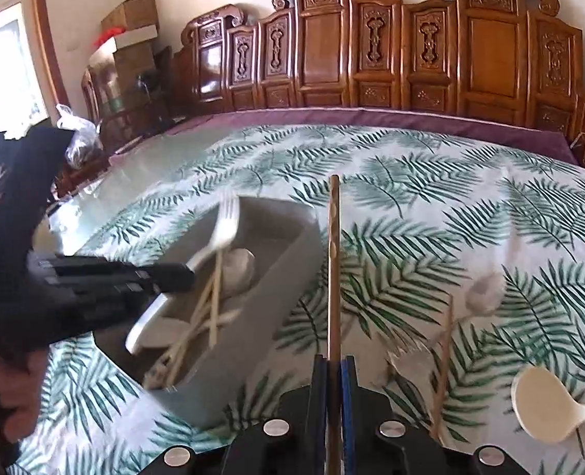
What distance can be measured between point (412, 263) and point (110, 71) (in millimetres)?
2078

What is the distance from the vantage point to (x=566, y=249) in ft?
0.82

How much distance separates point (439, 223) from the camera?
0.32 m

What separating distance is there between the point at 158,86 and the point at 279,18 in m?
0.81

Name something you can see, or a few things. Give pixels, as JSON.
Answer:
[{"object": "chopstick", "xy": [334, 260]}]

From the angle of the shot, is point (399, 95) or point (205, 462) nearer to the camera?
point (205, 462)

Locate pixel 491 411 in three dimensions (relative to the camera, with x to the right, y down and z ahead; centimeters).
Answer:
(12.8, 11.0, 15.2)

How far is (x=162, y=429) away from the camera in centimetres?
19.1

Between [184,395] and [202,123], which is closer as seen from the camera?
[184,395]

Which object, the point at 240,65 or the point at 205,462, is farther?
the point at 240,65

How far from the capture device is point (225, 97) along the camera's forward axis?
5.287ft

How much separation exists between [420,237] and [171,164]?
0.59m

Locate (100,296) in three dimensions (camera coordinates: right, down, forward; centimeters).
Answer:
(-9.6, 2.5, 13.5)

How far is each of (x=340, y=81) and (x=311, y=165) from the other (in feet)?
3.06

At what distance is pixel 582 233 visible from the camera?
26.4 cm

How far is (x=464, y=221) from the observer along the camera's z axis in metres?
0.32

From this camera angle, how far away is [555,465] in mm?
105

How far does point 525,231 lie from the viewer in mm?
286
